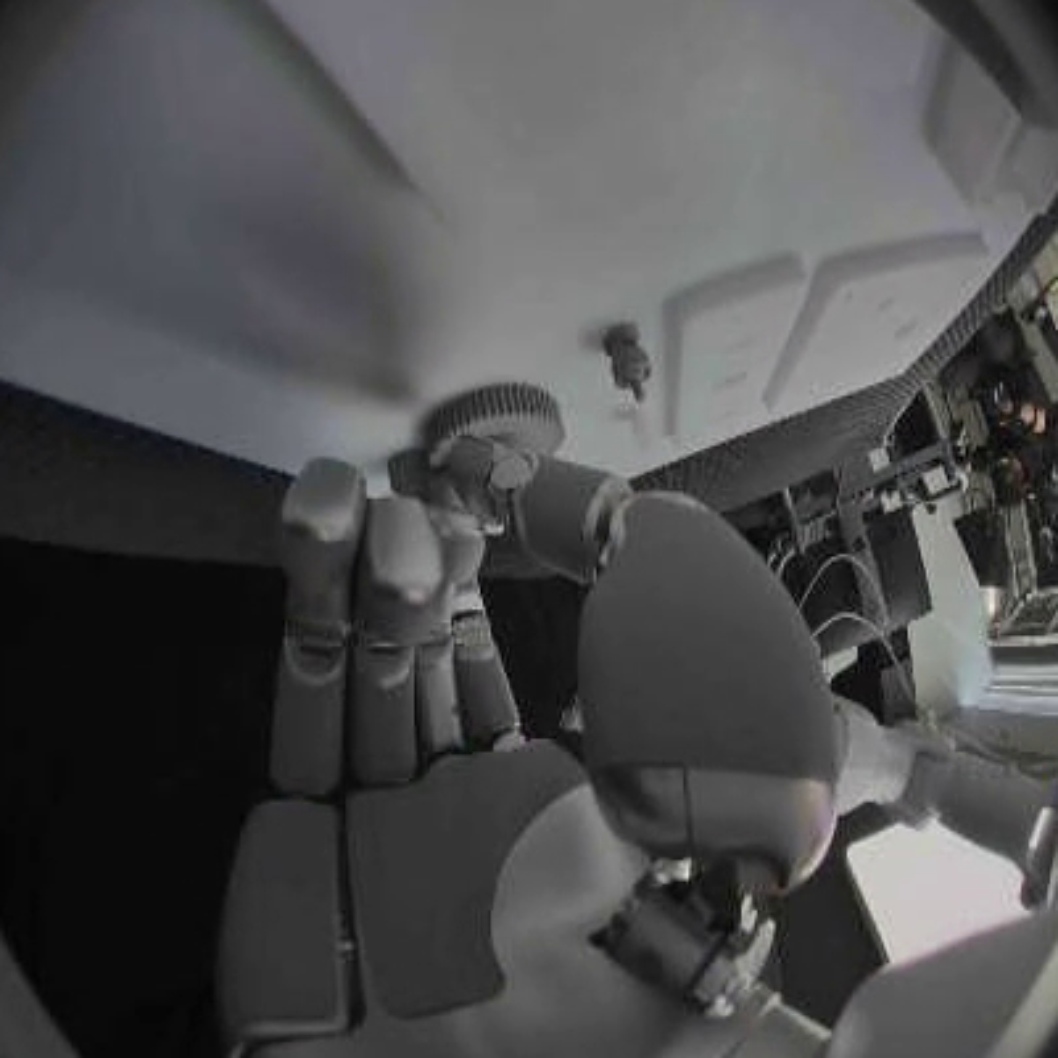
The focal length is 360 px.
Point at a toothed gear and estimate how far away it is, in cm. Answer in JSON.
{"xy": [523, 415], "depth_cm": 12.9}
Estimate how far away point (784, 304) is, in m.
0.101
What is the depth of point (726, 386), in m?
0.154
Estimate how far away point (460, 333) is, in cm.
9.9
